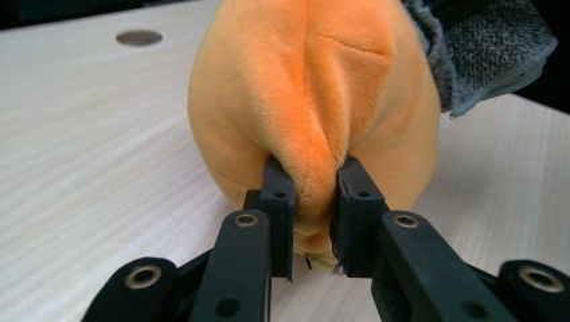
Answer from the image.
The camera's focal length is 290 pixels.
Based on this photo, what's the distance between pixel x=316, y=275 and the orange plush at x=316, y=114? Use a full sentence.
The orange plush at x=316, y=114 lies at a distance from pixel x=316, y=275 of about 10.0 centimetres.
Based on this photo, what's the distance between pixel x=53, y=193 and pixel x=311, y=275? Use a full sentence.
Pixel x=311, y=275 lies at a distance from pixel x=53, y=193 of about 15.3 centimetres.
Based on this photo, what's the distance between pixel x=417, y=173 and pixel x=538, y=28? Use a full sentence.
Pixel x=538, y=28 lies at a distance from pixel x=417, y=173 of about 9.1 centimetres.
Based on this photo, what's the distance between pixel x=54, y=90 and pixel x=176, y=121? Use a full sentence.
Pixel x=176, y=121 lies at a distance from pixel x=54, y=90 of about 10.8 centimetres.
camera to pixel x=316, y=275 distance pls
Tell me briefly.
The picture puts pixel x=316, y=275 at a depth of 15.1 centimetres.
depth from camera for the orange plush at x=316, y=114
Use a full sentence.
From the lens, the orange plush at x=316, y=114 is about 8.4 centimetres away.
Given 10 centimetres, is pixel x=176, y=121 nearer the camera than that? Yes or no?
no
